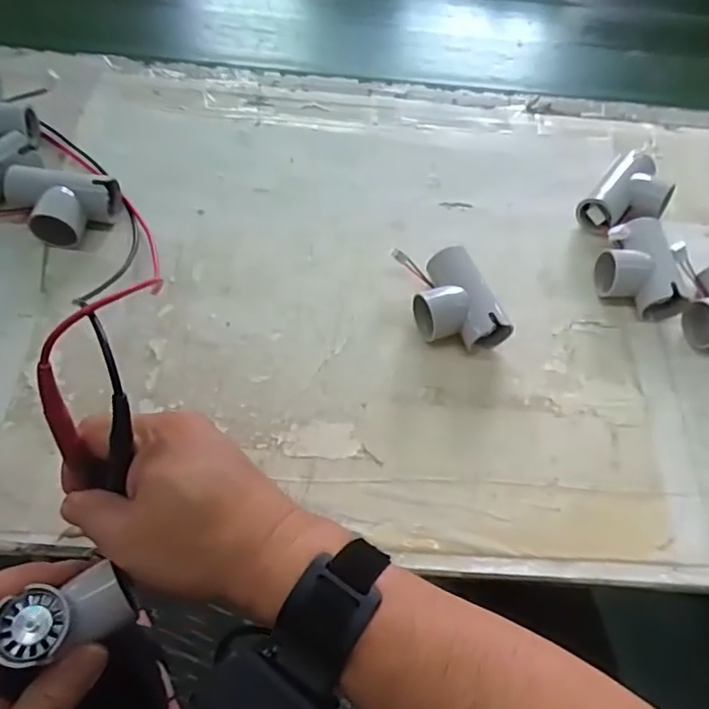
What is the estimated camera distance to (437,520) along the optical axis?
1.199ft

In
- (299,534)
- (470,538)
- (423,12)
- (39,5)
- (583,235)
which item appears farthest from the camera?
(423,12)

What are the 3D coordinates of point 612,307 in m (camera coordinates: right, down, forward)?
(0.196, -0.036, 0.450)

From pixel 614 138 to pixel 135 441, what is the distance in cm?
49.7

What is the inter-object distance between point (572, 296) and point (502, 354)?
81 mm

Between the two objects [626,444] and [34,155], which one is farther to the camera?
[34,155]

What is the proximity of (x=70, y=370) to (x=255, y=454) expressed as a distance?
141 millimetres

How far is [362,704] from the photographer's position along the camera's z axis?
0.796 ft

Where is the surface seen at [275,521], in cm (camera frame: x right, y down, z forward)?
(-3.7, 7.8, 27.5)

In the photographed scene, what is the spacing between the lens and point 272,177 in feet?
1.635

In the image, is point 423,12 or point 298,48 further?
point 423,12

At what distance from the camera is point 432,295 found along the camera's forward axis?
1.320 feet

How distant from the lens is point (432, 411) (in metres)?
0.400

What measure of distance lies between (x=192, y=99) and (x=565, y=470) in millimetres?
438

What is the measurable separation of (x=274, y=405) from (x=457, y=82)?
1.256ft

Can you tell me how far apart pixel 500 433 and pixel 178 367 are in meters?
0.222

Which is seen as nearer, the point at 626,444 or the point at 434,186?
the point at 626,444

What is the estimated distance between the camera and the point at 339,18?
25.07 inches

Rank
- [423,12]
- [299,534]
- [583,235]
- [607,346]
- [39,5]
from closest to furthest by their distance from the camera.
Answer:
[299,534] → [607,346] → [583,235] → [39,5] → [423,12]

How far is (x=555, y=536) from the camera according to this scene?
36.4cm

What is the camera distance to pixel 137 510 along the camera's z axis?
27.3cm

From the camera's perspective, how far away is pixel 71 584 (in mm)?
300

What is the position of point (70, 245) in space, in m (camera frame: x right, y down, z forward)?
(-0.212, -0.081, 0.441)
